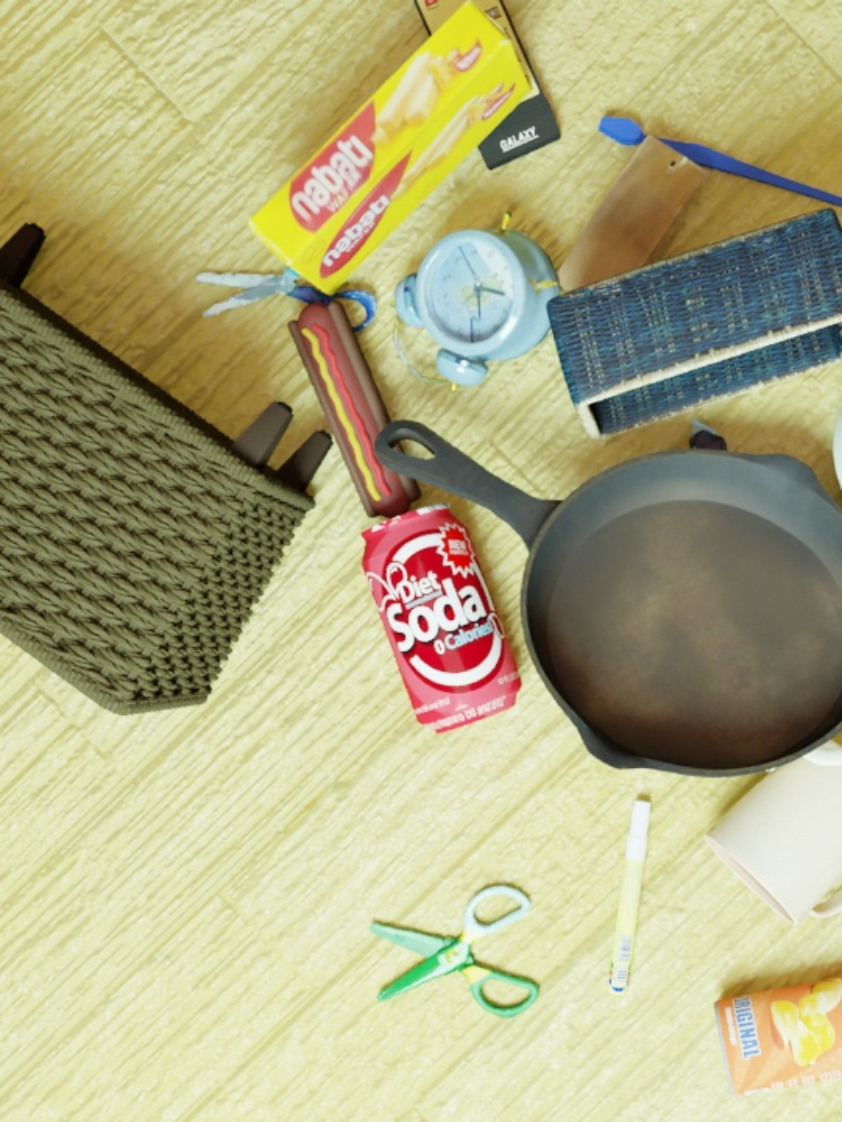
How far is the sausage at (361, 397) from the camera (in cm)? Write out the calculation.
Edge pixels: (310, 304), (397, 514)
True size across the view ~ 15.4 cm
Apparent size = sqrt((397 - 310)**2 + (514 - 304)**2) = 227 px
Focal length ~ 1430 px
Depth = focal length * true size / apparent size = 1430 * 15.4 / 227 = 97.0 cm
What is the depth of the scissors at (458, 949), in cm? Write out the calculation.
Edge pixels: (378, 992), (540, 992)
True size across the view ~ 11.2 cm
Apparent size = 540 - 378 = 162 px
Depth = focal length * true size / apparent size = 1430 * 11.2 / 162 = 98.9 cm
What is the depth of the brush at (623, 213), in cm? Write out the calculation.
Edge pixels: (660, 139), (563, 290)
True size across the view ~ 12.1 cm
Apparent size = sqrt((660 - 563)**2 + (290 - 139)**2) = 179 px
Depth = focal length * true size / apparent size = 1430 * 12.1 / 179 = 96.7 cm
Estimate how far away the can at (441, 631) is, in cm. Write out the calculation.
Edge pixels: (400, 514), (477, 720)
True size across the view ~ 14.7 cm
Apparent size = sqrt((477 - 400)**2 + (720 - 514)**2) = 220 px
Depth = focal length * true size / apparent size = 1430 * 14.7 / 220 = 95.5 cm
